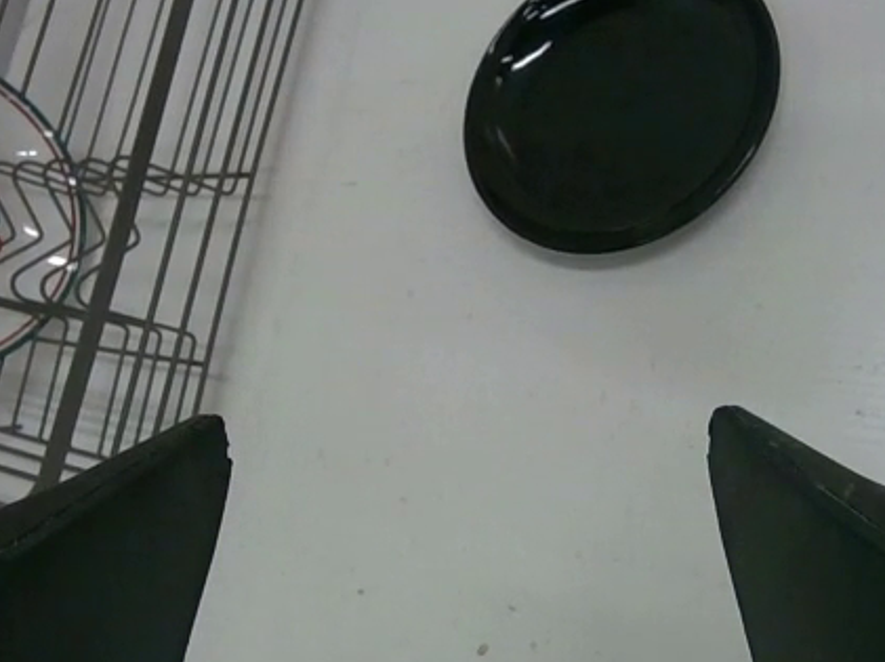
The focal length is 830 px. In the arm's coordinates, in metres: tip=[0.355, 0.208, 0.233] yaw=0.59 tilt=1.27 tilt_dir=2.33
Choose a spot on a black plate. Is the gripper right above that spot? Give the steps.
Black plate: pixel (625, 93)
Spot straight below the gripper: (740, 531)
Offset right in the image ≈ -0.027 m
Offset up in the image ≈ 0.196 m
Image right, in the arm's axes = (cos(yaw), sin(yaw)) = (cos(0.59), sin(0.59)) = (0.831, 0.556)
Image up, in the arm's axes = (-sin(yaw), cos(yaw)) = (-0.556, 0.831)
Move = offset right × image right + offset up × image up = -0.027 × (0.831, 0.556) + 0.196 × (-0.556, 0.831) = (-0.131, 0.148) m
Goal = tip + move = (0.355, 0.208) + (-0.131, 0.148) = (0.224, 0.356) m
Distance to move = √((-0.131)² + 0.148²) = 0.198 m
Lined up (within 0.02 m)? 0.198 ≥ 0.02, so no
